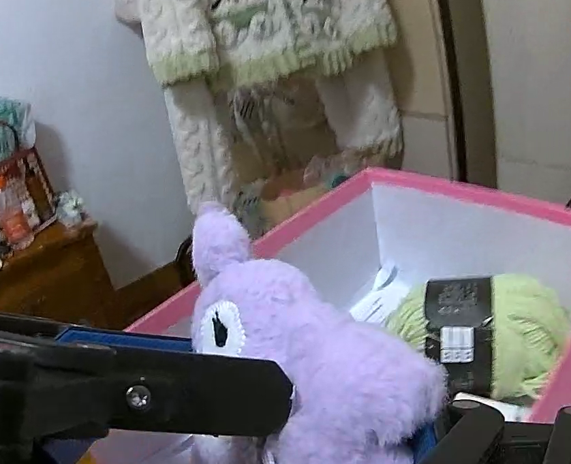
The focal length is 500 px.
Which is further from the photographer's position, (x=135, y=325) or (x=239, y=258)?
(x=135, y=325)

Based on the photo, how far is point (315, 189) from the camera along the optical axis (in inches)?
45.65

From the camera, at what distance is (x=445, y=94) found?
1.16 metres

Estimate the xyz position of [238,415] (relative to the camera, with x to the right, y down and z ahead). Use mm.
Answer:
(-10, 41, 108)

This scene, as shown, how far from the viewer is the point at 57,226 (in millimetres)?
1122

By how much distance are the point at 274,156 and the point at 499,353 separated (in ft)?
4.63

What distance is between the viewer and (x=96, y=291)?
1.17 m

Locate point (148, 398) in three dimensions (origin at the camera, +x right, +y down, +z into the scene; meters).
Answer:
(-0.027, 0.033, 0.095)

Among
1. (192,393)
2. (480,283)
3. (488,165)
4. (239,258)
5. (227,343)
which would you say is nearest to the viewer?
(192,393)

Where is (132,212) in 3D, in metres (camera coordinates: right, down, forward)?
(-0.486, -0.064, 1.572)

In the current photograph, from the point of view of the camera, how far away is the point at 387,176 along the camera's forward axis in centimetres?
38.8

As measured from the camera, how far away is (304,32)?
3.311ft

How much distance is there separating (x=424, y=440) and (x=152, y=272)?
163.3cm

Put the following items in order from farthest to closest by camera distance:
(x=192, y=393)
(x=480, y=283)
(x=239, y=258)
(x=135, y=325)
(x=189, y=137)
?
(x=189, y=137) > (x=480, y=283) > (x=135, y=325) > (x=239, y=258) > (x=192, y=393)

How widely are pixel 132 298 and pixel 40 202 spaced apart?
1.752ft

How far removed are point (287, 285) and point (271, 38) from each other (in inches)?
35.74

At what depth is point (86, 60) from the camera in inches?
53.58

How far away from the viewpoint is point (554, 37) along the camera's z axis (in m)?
0.81

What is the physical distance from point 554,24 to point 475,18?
0.958 feet

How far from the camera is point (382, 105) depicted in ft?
4.07

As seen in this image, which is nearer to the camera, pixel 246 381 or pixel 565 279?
pixel 246 381

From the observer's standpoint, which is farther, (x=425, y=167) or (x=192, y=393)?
(x=425, y=167)

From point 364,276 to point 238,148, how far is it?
1.19 meters
